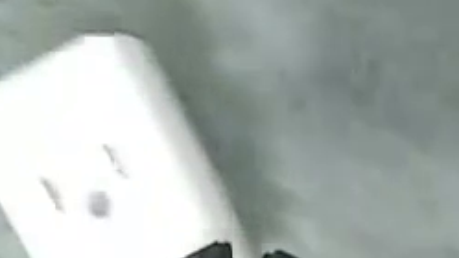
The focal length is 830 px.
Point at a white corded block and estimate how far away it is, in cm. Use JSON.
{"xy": [89, 153], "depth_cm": 13.7}
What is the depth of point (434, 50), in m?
0.151
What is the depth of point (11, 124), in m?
0.136
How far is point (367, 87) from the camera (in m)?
0.152
